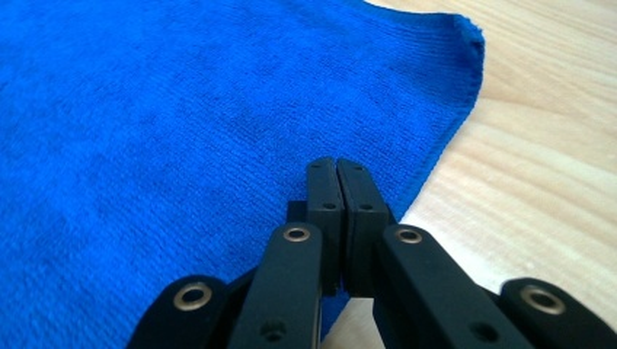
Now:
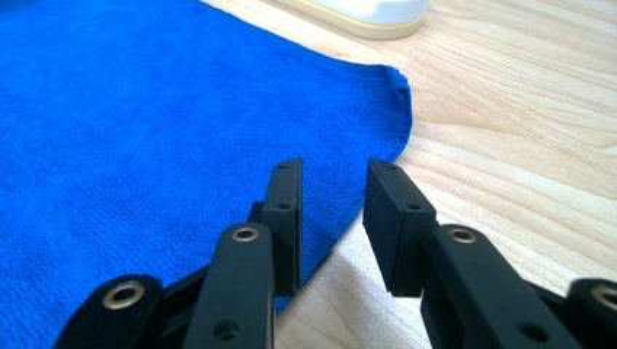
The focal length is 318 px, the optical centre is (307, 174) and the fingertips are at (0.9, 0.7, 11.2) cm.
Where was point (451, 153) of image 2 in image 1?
[483, 132]
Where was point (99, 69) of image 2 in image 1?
[102, 9]
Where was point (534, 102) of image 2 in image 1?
[577, 74]
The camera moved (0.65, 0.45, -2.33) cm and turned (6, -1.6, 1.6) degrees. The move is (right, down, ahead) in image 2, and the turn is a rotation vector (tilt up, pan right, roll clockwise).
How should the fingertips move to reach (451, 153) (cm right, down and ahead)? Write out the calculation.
Match in image 1: (483, 132)
Lens distortion: small
With the camera's turn undone = (483, 132) rotated by (-6, 1.6, -1.6) degrees = (492, 160)
Shift in x = 492 - 451 = 41 px
Pixels from centre = 492 - 307 = 185 px
Depth = (focal length * move right - pixels from centre * move ahead) / shift = (318 * 0.65 - 185 * (-2.33)) / 41 = (206.7 - (-431.05)) / 41 = 637.75 / 41 = 15.6 cm
Right of the camera = (x - centre x) * depth / focal length = (451 - 307) * 15.6 / 318 = 7.1 cm
Down from the camera = (y - centre y) * depth / focal length = (153 - 174) * 15.6 / 318 = -1.0 cm
From the fingertips = (right, down, depth) - fingertips = (7.1, -1.0, 15.6) - (0.9, 0.7, 11.2) = (6.2, -1.7, 4.4) cm
Would the fingertips close on that exact spot? no
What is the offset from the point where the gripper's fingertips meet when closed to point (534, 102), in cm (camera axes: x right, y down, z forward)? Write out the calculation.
Match in image 1: (577, 74)
Lens distortion: small
With the camera's turn undone = (577, 74) rotated by (-6, 1.6, -1.6) degrees = (582, 100)
Shift in x = 582 - 534 = 48 px
Pixels from centre = 582 - 307 = 275 px
Depth = (focal length * move right - pixels from centre * move ahead) / shift = (318 * 0.65 - 275 * (-2.33)) / 48 = (206.7 - (-640.75)) / 48 = 847.45 / 48 = 17.7 cm
Right of the camera ~ 12.8 cm
Down from the camera ~ -4.1 cm
From the fingertips = (right, down, depth) - fingertips = (12.8, -4.1, 17.7) - (0.9, 0.7, 11.2) = (11.9, -4.8, 6.5) cm
Would the fingertips close on that exact spot? no
